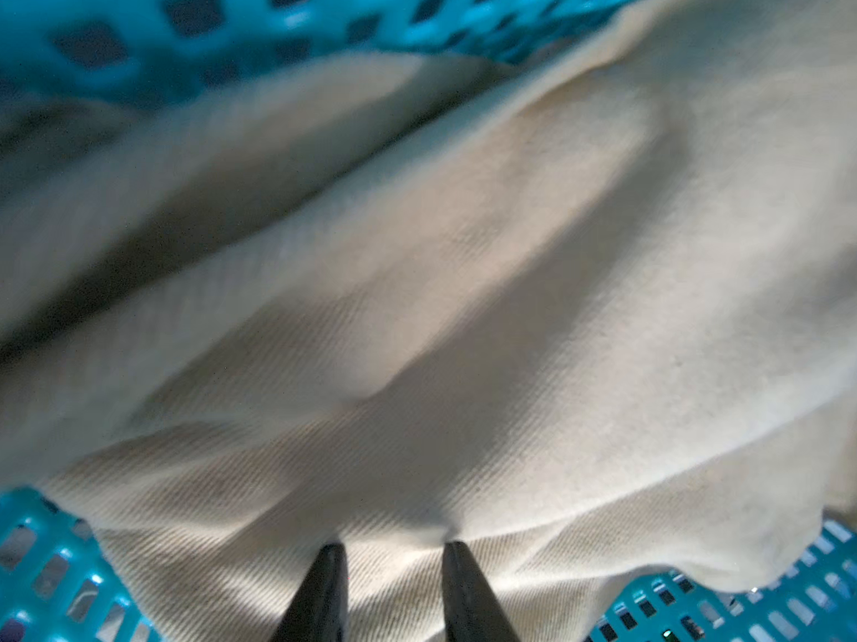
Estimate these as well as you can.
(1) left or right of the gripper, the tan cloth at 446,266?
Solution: From the hand's current position, the tan cloth at 446,266 is to the right.
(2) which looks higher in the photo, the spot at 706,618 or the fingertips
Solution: The fingertips are higher in the photo.
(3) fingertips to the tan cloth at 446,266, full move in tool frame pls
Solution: In the gripper's frame, the offset from the fingertips to the tan cloth at 446,266 is 11 mm to the right, 60 mm up and 17 mm forward.
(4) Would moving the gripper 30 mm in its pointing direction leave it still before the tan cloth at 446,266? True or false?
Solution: false
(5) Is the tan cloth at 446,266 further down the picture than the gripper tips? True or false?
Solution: False.
